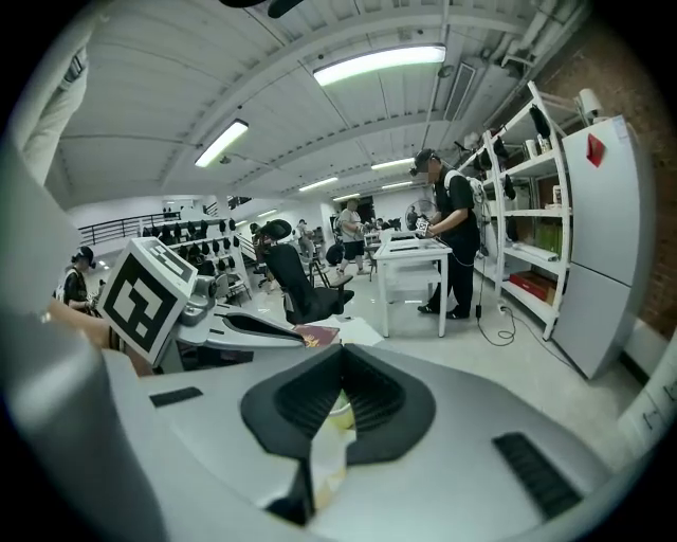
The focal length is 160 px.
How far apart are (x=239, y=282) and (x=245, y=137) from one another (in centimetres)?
272.1

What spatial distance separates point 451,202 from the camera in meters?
1.08

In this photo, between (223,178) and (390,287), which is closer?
(390,287)

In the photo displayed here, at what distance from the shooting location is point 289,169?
365.1cm

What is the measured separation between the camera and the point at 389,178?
13.720ft

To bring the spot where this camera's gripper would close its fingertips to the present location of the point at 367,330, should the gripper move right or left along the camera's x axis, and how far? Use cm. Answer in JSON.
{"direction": "right", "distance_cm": 8.0}

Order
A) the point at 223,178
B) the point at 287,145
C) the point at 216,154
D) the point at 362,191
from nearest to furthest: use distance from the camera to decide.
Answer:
the point at 216,154
the point at 287,145
the point at 223,178
the point at 362,191

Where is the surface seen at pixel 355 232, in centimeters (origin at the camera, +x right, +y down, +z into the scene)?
(24.0, -66.2, 305.4)

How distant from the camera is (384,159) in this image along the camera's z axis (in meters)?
3.95

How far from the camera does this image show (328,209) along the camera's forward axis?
4590 mm

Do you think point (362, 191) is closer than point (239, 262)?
No

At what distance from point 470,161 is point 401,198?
275.7 cm

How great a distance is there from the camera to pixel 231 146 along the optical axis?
6.702ft

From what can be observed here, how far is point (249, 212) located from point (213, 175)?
1.99m

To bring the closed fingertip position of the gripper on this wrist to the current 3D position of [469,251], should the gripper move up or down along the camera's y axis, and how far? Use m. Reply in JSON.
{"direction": "up", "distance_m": 0.176}

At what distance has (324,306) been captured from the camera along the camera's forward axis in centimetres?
120.5

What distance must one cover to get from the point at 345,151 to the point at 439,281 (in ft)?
11.82

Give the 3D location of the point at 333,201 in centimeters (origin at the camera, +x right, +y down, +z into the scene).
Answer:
(-30.9, -200.4, 471.7)

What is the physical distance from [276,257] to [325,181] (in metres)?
3.76

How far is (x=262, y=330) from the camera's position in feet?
0.53

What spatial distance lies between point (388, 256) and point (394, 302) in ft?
3.53

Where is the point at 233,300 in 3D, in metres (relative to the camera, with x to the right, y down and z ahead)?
(-2.350, 0.723, 2.943)

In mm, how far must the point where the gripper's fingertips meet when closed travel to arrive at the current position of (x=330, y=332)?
318

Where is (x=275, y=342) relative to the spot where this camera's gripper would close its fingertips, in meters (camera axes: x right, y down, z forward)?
(-0.058, 0.020, 0.030)

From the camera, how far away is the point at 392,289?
246.8cm

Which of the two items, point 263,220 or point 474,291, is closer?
point 474,291

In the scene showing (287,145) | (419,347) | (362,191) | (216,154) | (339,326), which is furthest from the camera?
(362,191)
